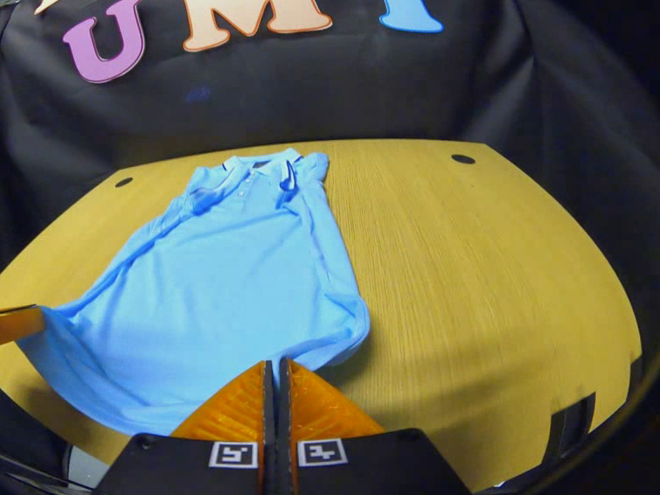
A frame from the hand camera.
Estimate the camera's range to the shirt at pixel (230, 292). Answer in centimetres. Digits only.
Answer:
28.8
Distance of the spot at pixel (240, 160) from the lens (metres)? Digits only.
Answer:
0.572
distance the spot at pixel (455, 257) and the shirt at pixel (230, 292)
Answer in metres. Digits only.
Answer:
0.269
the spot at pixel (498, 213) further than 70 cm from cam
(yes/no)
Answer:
No
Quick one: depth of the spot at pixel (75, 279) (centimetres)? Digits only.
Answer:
29.3
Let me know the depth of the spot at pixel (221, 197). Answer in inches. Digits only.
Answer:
17.5
